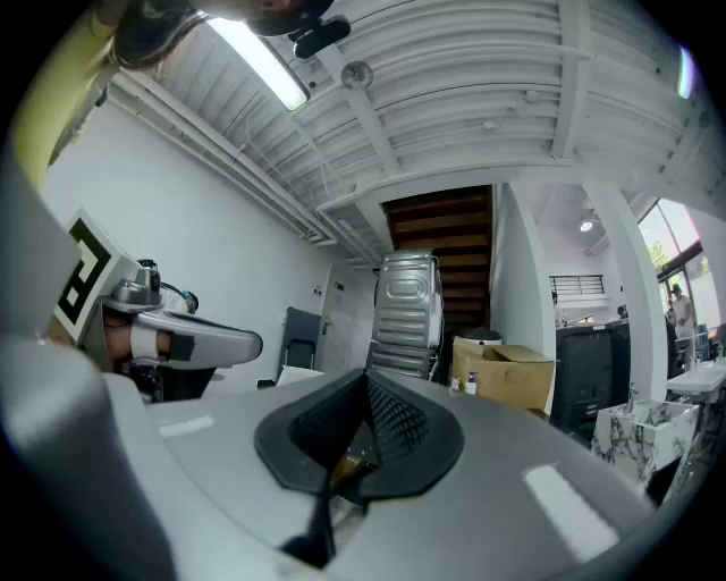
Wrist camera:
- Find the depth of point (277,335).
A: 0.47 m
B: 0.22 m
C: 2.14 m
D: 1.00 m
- C
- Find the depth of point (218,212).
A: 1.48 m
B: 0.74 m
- A
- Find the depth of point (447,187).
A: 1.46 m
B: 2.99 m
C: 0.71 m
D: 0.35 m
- A
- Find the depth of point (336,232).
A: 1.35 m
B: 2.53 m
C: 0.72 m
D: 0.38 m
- B
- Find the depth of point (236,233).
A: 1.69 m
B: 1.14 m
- A
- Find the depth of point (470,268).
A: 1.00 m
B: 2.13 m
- B
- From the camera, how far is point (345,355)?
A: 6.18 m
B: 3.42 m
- B
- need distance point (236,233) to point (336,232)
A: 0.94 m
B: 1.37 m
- B
